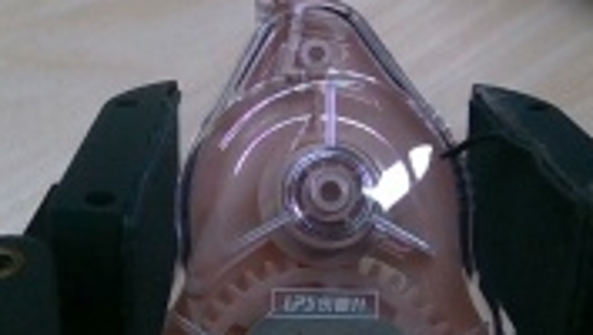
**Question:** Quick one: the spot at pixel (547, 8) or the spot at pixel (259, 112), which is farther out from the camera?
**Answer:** The spot at pixel (547, 8).

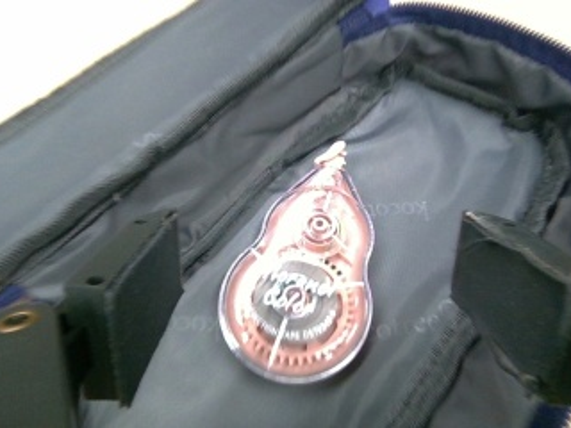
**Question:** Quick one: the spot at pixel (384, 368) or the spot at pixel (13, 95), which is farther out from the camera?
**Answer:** The spot at pixel (13, 95).

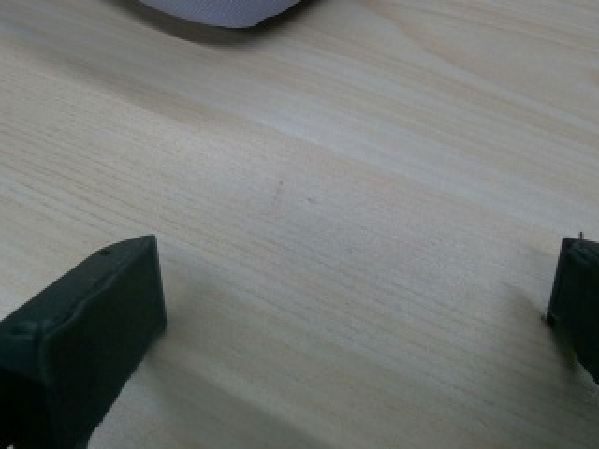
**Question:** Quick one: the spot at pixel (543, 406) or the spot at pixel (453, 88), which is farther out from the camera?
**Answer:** The spot at pixel (453, 88).

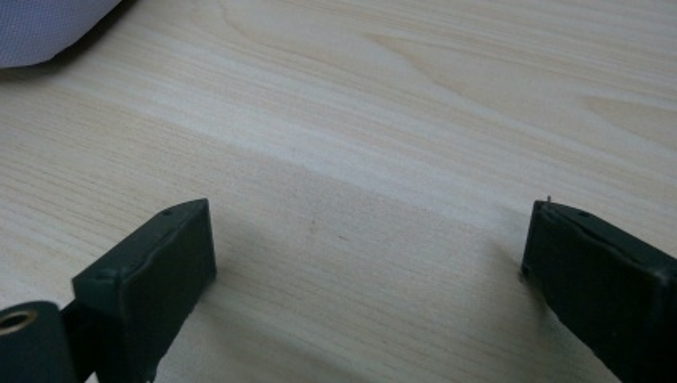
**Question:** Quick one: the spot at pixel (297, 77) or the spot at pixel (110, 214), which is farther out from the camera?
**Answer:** The spot at pixel (297, 77).

